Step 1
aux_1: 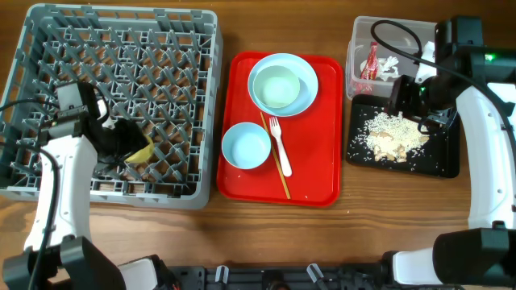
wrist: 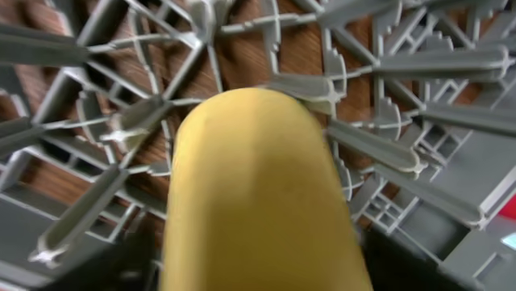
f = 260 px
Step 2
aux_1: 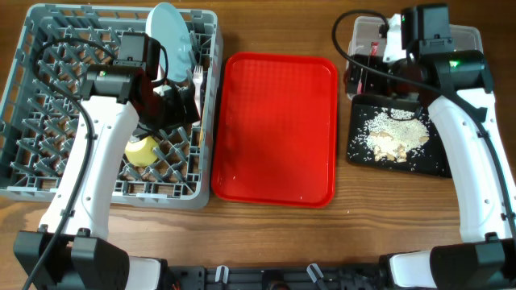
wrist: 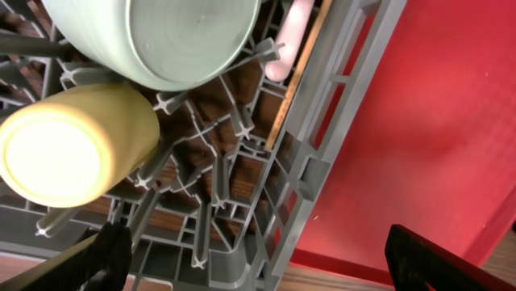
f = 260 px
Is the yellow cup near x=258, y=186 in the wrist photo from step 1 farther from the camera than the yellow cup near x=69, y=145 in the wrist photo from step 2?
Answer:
no
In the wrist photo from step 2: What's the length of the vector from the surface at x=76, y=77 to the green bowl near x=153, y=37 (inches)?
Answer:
approx. 2.2 in
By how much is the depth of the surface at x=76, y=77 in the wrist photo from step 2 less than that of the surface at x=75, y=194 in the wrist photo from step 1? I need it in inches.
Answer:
1.3 in
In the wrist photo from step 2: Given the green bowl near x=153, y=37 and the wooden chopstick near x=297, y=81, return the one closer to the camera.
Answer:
the green bowl
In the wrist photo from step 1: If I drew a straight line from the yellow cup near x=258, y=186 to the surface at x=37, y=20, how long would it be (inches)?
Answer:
approx. 6.5 in
